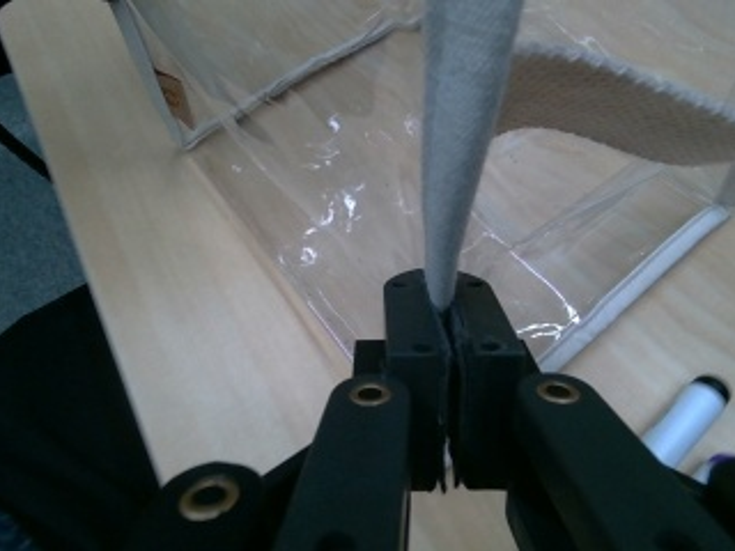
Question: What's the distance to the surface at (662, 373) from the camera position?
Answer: 20.6cm

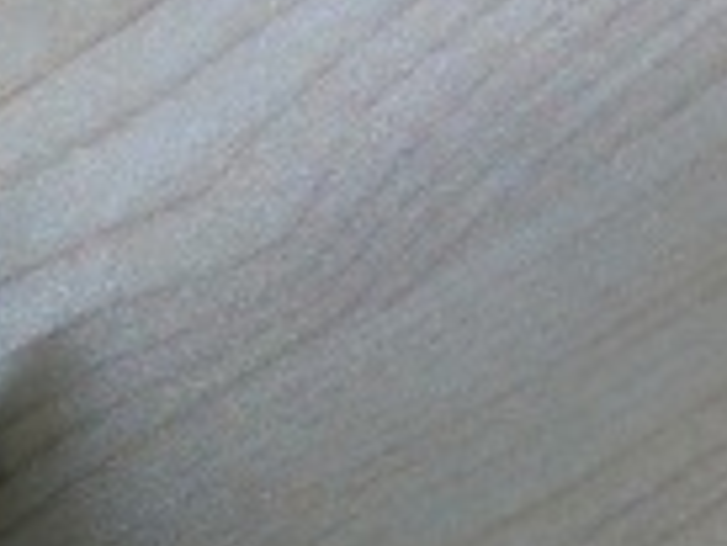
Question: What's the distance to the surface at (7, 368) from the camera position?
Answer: 10.1cm

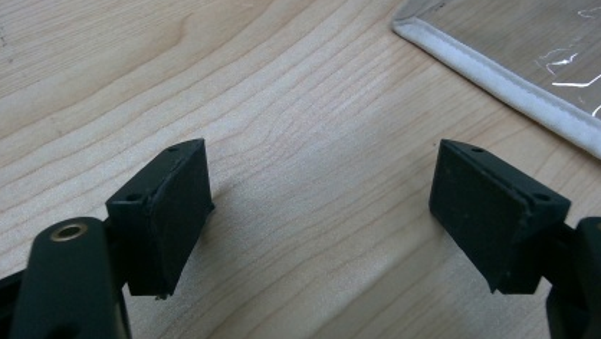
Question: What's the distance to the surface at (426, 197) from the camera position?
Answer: 10.5cm

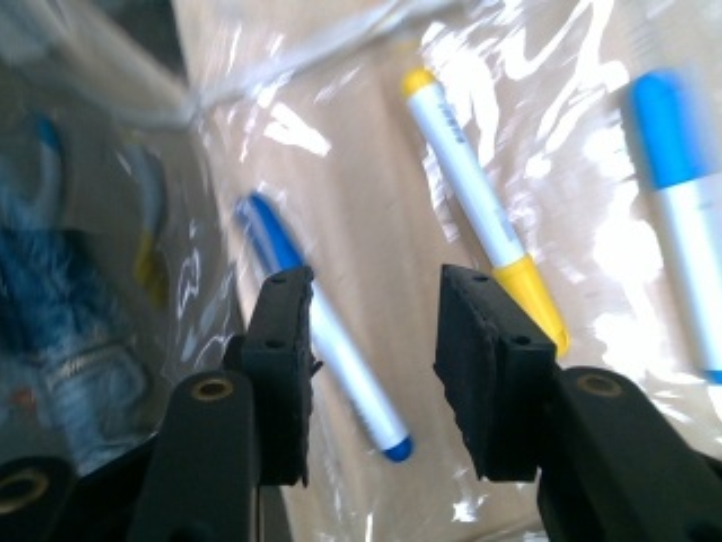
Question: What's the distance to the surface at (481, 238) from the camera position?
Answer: 21.7cm

